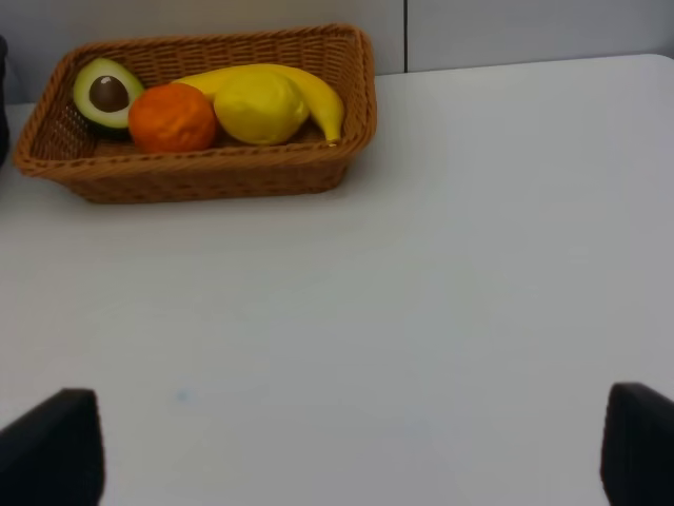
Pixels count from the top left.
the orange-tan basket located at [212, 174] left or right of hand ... left
